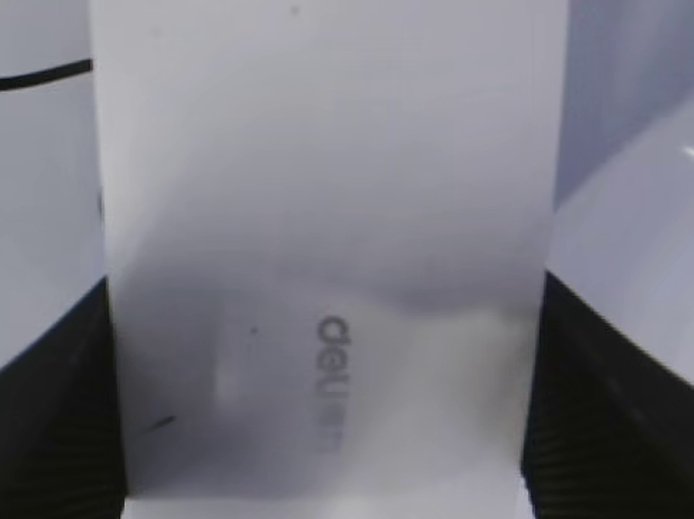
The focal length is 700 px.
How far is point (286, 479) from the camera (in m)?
0.104
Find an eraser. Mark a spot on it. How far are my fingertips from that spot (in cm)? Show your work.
Where the fingertips would meet: at (327, 306), depth ≈ 12.1 cm
Eraser: at (324, 129), depth ≈ 9.1 cm
Forward = object depth - fingertip depth = 9.1 - 12.1 = -3.0 cm
Right of the fingertips ≈ 0.0 cm
Down from the fingertips ≈ -2.9 cm
Total distance = sqrt(forward^2 + right^2 + down^2) = sqrt((-3.0)^2 + 0.0^2 + (-2.9)^2) = 4.2 cm
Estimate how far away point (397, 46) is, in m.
0.090
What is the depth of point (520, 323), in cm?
9.9
